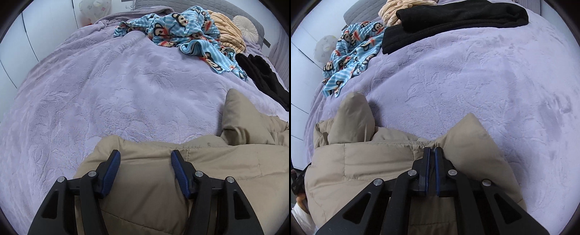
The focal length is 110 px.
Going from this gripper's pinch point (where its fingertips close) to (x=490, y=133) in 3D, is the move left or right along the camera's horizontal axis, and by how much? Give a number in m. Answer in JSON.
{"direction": "right", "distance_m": 0.058}

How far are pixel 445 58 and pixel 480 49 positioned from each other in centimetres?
6.2

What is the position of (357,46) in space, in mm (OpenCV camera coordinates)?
(-330, -338, 313)

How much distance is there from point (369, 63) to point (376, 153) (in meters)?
0.277

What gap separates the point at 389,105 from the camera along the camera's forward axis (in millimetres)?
159

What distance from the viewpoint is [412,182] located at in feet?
0.220

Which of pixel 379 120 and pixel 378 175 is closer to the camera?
pixel 378 175

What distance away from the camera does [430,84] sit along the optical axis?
0.479 feet

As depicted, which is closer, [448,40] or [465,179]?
[465,179]

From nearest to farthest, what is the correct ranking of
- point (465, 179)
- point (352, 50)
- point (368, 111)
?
point (465, 179), point (368, 111), point (352, 50)

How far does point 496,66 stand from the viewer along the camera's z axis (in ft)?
0.402

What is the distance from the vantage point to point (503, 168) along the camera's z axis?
69mm

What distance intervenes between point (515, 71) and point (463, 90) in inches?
3.40

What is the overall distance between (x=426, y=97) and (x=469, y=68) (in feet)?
0.243

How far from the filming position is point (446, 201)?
0.079m

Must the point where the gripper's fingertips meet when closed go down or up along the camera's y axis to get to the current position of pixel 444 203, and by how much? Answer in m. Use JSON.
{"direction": "down", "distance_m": 0.034}

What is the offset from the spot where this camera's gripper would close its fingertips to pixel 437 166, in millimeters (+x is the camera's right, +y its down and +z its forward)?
(2, -3, -46)

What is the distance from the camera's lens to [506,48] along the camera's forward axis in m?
0.126

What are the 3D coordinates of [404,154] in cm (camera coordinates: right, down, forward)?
(-2.9, 3.2, 10.8)

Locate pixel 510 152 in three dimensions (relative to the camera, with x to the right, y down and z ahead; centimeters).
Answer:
(7.8, 3.0, 8.9)

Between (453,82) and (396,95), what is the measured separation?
0.089 m

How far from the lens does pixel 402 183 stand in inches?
2.44

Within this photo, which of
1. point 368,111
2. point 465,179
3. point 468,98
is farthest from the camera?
point 368,111

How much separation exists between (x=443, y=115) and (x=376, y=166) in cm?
9.3

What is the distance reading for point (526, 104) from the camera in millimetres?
95

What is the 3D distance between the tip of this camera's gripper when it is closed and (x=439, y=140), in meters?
0.022

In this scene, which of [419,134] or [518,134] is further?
[419,134]
